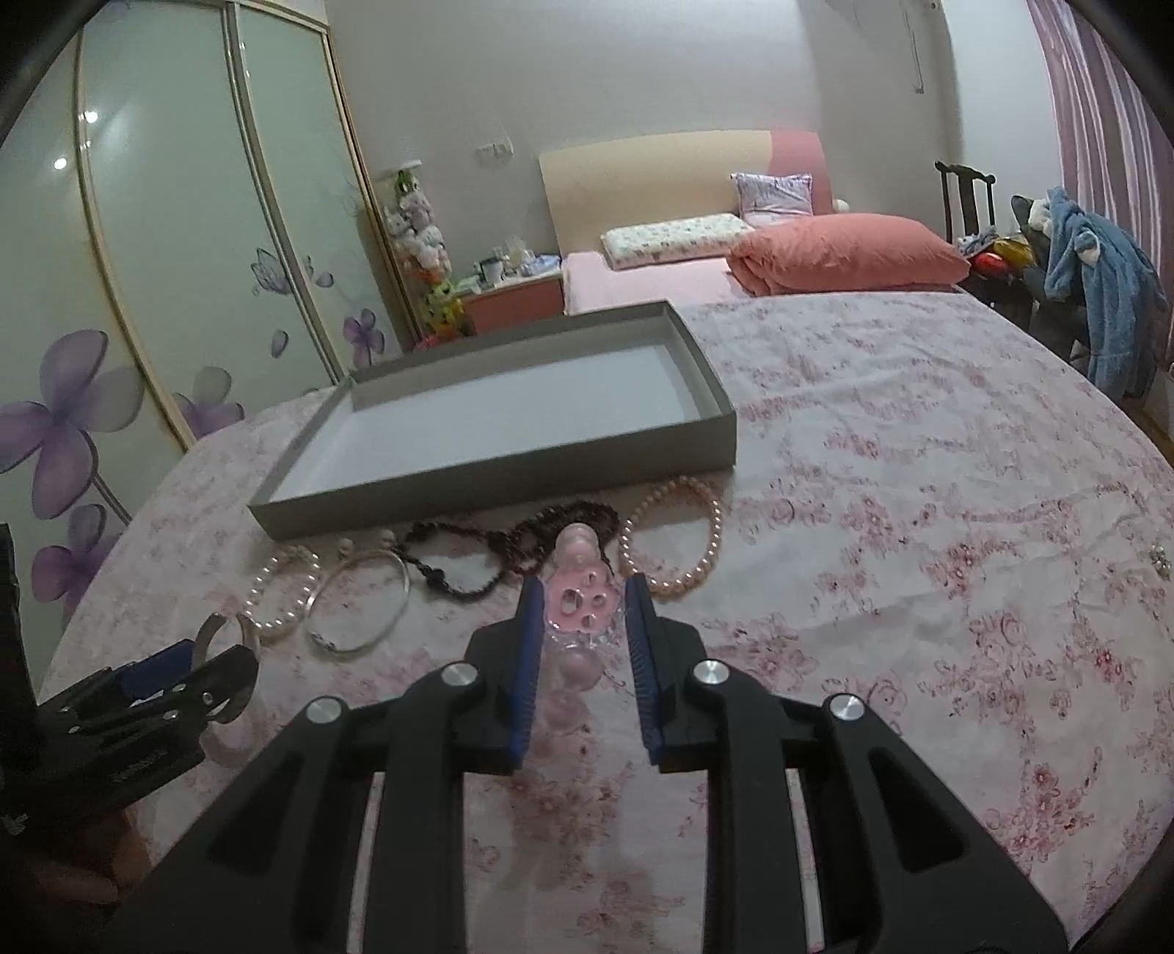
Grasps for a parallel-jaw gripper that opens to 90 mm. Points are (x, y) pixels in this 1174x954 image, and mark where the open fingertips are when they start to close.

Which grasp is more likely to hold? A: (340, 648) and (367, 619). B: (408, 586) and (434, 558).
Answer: B

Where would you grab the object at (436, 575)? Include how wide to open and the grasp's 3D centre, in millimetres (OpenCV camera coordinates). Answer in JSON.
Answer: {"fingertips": [[402, 590], [437, 553]], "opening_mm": 29, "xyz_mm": [-87, 48, 223]}

